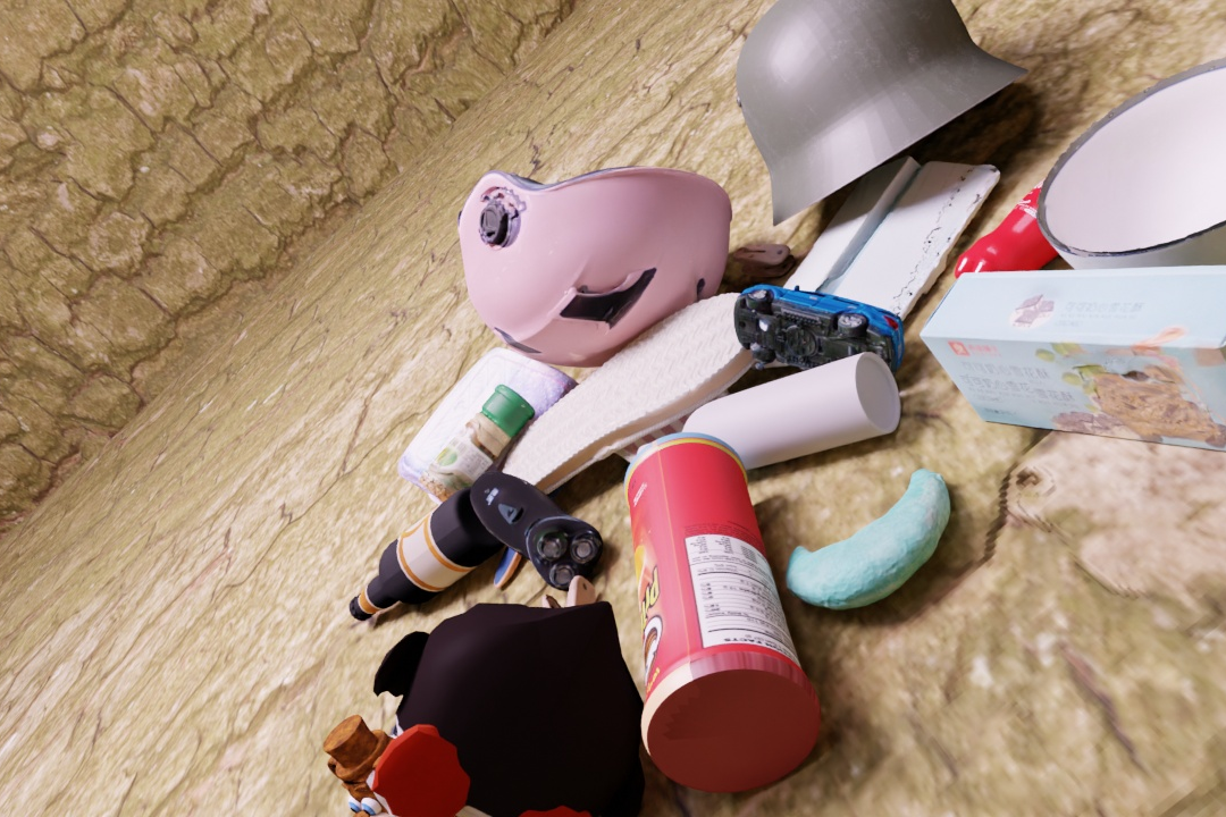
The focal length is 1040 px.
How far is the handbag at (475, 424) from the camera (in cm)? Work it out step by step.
Opposite edges: (410, 482), (538, 361)
Physical size across the view ~ 16.2 cm
Apparent size = sqrt((538 - 410)**2 + (482 - 361)**2) = 176 px
Depth = focal length * physical size / apparent size = 1040 * 16.2 / 176 = 95.7 cm
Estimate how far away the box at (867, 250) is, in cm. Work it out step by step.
Opposite edges: (743, 345), (999, 171)
Physical size across the view ~ 23.0 cm
Apparent size = sqrt((999 - 743)**2 + (345 - 171)**2) = 310 px
Depth = focal length * physical size / apparent size = 1040 * 23.0 / 310 = 77.2 cm
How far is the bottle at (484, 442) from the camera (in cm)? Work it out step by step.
Opposite edges: (521, 396), (432, 496)
Physical size across the view ~ 11.4 cm
Apparent size = sqrt((521 - 432)**2 + (496 - 396)**2) = 134 px
Depth = focal length * physical size / apparent size = 1040 * 11.4 / 134 = 88.5 cm
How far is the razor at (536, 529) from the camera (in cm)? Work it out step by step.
Opposite edges: (479, 477), (592, 576)
Physical size across the view ~ 11.3 cm
Apparent size = sqrt((592 - 479)**2 + (576 - 477)**2) = 150 px
Depth = focal length * physical size / apparent size = 1040 * 11.3 / 150 = 78.3 cm
